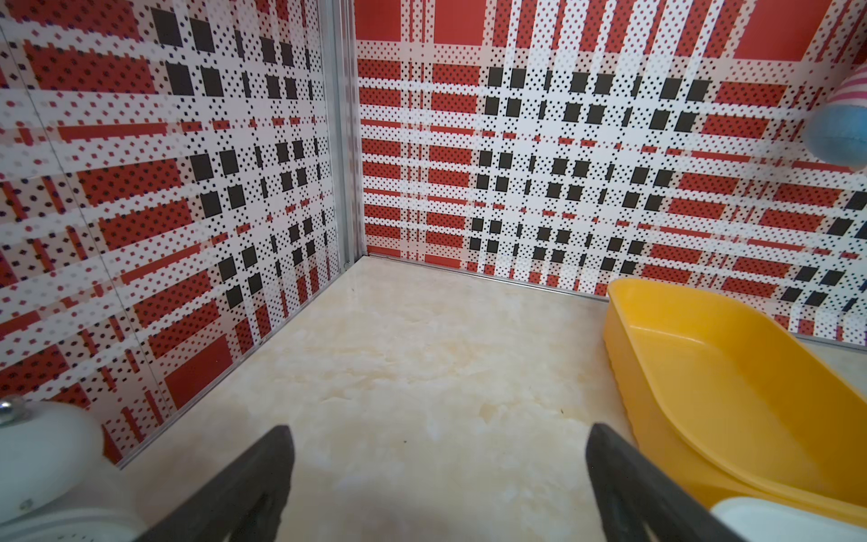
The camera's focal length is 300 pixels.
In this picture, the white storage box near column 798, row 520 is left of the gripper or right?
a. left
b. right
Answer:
b
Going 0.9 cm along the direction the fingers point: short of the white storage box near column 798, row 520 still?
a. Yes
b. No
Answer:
a
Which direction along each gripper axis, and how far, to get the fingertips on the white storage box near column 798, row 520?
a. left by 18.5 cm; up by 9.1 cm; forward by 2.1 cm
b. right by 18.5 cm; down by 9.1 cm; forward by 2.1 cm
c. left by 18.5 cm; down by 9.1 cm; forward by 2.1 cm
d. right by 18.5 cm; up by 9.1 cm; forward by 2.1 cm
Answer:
b
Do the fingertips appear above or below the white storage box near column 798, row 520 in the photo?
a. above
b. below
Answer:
a
